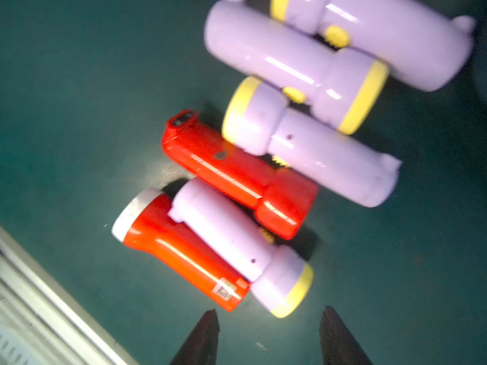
The red flashlight at pixel (279, 193) lies roughly 9.0 cm from the fingertips.
